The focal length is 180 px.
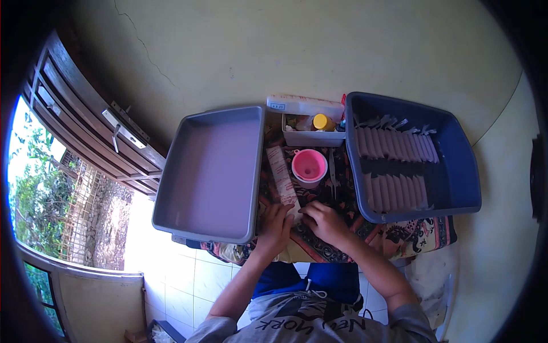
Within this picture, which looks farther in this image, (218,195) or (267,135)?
(267,135)

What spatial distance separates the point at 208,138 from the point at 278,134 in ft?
0.752

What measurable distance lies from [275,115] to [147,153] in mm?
582

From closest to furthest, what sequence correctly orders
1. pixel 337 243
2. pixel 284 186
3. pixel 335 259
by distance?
pixel 337 243 < pixel 335 259 < pixel 284 186

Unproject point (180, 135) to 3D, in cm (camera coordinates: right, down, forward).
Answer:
(-30.7, -13.7, 48.9)

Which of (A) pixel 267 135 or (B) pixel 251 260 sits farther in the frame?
(A) pixel 267 135

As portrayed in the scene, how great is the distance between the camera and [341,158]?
51.4cm

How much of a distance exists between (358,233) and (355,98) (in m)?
0.380

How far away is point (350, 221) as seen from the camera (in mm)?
442

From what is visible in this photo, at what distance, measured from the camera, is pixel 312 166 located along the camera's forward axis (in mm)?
470

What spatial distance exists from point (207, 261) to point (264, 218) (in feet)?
2.973

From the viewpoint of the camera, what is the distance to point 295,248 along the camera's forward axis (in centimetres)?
43.0

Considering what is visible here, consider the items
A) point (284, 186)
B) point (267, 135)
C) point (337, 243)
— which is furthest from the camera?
point (267, 135)

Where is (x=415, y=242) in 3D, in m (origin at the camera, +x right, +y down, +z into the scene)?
(0.421, 0.194, 0.380)

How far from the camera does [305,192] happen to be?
1.621ft

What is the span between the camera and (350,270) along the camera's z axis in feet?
1.513

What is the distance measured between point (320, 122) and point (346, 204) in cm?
24.3

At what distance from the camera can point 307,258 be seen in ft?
1.361

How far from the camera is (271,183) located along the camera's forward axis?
50.7cm

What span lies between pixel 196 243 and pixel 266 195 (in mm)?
263

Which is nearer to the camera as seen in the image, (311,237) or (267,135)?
(311,237)

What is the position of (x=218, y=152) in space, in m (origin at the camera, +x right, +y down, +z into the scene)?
(-0.177, -0.079, 0.510)

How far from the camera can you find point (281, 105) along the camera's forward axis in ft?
1.556
